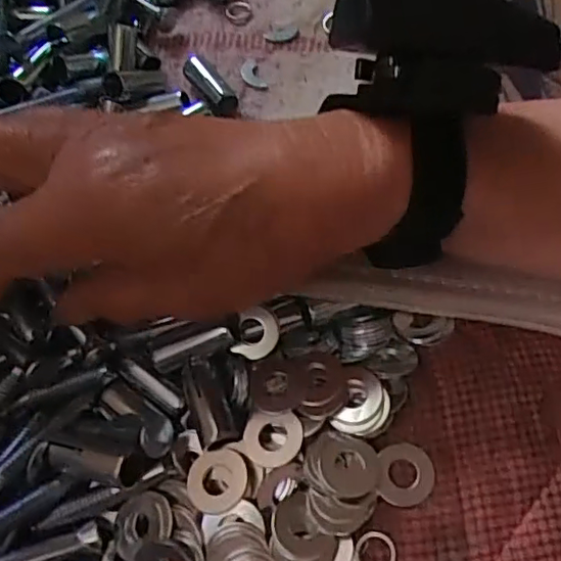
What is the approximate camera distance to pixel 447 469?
214mm

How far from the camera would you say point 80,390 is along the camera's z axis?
236 mm

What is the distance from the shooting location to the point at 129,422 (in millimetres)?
226

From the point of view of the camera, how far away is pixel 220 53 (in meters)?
0.313

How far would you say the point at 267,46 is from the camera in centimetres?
31.6

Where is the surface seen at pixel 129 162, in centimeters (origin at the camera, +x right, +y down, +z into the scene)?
(-4.5, -3.5, 18.1)

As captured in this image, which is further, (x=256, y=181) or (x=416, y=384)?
(x=416, y=384)

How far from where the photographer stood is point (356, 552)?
0.208 meters

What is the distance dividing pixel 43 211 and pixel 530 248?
0.557 ft

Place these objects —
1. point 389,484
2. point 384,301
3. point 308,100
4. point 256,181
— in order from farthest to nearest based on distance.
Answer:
point 308,100 → point 384,301 → point 389,484 → point 256,181

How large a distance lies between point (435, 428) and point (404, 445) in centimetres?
1.3

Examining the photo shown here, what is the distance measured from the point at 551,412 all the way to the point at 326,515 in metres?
0.091

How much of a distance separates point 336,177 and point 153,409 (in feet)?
0.385

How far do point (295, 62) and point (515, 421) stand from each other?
0.203 metres

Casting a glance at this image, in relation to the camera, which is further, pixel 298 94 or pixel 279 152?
pixel 298 94

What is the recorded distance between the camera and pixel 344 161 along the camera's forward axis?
186 millimetres

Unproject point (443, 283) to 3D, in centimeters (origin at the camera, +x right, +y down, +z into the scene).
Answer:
(6.5, 0.1, 24.0)

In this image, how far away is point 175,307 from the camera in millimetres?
200

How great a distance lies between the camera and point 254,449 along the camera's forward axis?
8.49 inches

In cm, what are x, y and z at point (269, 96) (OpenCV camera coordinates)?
(-0.6, -9.1, 29.8)

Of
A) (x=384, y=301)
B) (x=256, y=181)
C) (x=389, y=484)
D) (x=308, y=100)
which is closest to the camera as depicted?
(x=256, y=181)

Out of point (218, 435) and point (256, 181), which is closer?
point (256, 181)

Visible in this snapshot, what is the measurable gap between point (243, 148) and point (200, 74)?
0.123m
